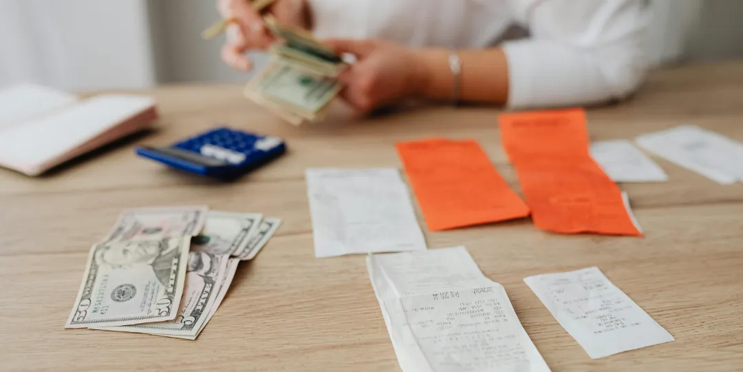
How far into the scene is the blue calculator at (217,153), counting from the camera? Reply in plain English.
The blue calculator at (217,153) appears at a camera distance of 27 in.
How far into the scene is the fanned dollar bill at (192,297), counting from the camera? Reply in plain English.
The fanned dollar bill at (192,297) appears at a camera distance of 20 in.
How far into the scene is the white receipt at (596,312), counting from the camera? Reply in plain English.
The white receipt at (596,312) appears at a camera distance of 20 in.
How far into the scene is the folded paper slip at (563,174), counting from the camera? Reply in plain English.
The folded paper slip at (563,174) appears at a camera distance of 27 in.
So which is larger, the white receipt at (596,312) or else the blue calculator at (217,153)? Reply in plain English.
For the white receipt at (596,312) versus the blue calculator at (217,153), the larger object is the blue calculator.
